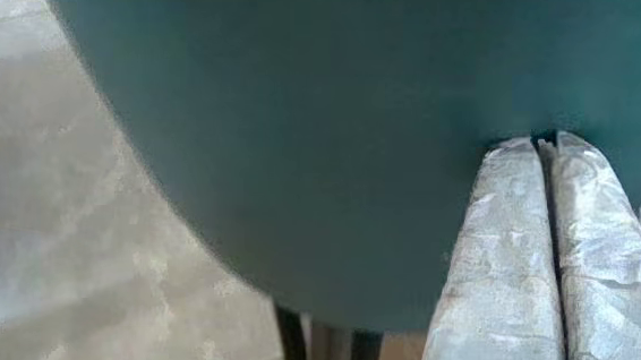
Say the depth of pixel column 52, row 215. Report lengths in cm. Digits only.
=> 95.2
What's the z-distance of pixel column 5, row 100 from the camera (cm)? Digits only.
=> 105.4
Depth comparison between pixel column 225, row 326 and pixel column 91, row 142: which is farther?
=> pixel column 91, row 142
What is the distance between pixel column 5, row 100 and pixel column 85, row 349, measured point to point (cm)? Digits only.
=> 37.9
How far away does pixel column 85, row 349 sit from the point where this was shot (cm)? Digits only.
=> 85.5
